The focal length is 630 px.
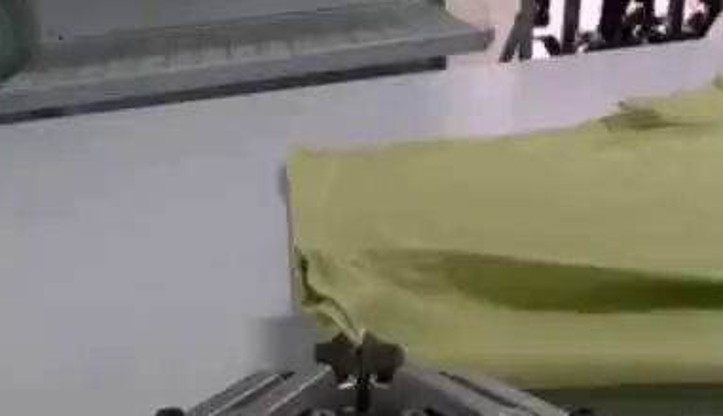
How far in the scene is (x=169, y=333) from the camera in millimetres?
304

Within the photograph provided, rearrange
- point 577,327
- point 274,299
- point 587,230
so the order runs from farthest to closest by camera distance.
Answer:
point 587,230
point 274,299
point 577,327

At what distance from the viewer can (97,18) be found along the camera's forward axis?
1.324 metres

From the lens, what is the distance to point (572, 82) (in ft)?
2.077

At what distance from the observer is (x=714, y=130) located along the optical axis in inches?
19.26

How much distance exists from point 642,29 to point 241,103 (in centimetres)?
104.6

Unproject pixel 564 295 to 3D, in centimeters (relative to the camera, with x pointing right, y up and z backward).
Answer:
(9.7, -4.2, -30.8)

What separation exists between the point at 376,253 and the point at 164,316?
0.383ft

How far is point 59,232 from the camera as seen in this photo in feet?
1.327

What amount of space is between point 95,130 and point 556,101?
43.8 cm

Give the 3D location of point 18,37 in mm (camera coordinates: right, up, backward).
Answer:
(-718, 356, -1250)

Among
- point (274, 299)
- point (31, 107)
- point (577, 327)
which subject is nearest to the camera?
point (577, 327)

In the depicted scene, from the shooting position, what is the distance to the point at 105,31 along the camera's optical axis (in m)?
1.340

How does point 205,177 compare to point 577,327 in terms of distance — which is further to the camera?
point 205,177

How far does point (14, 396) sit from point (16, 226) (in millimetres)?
185

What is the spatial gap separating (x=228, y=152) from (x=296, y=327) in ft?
0.829

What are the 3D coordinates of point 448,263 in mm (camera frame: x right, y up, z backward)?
(44, -28, -325)

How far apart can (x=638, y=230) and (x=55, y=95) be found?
982 mm

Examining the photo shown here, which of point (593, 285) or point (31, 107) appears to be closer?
point (593, 285)

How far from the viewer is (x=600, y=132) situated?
0.500 meters

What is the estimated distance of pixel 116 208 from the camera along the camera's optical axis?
43.6cm

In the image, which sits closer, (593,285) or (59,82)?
(593,285)

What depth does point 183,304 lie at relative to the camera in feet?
1.065
